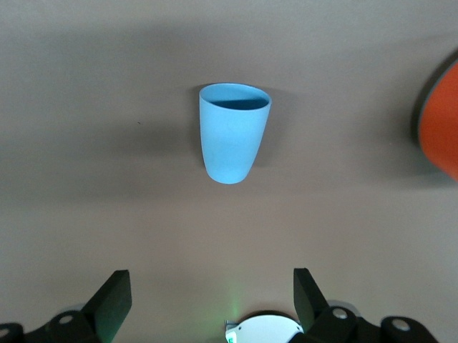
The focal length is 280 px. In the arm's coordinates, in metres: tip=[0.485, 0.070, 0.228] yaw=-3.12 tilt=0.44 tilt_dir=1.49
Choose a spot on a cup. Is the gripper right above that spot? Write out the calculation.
Cup: pixel (233, 135)
Going straight down, the gripper lands at: (226, 147)
Offset right in the picture ≈ 0.008 m
Offset up in the picture ≈ 0.015 m
Picture right, in the arm's axes = (cos(yaw), sin(yaw)) = (cos(-3.12), sin(-3.12)) = (-1.000, -0.022)
Picture up, in the arm's axes = (-sin(yaw), cos(yaw)) = (0.022, -1.000)
Move = offset right · picture right + offset up · picture up = 0.008 · (-1.000, -0.022) + 0.015 · (0.022, -1.000) = (-0.008, -0.015) m
New position = tip + move = (0.485, 0.070) + (-0.008, -0.015) = (0.477, 0.055) m
Distance to move = √((-0.008)² + (-0.015)²) = 0.017 m
Lined up (within 0.02 m)? 0.017 < 0.02, so yes
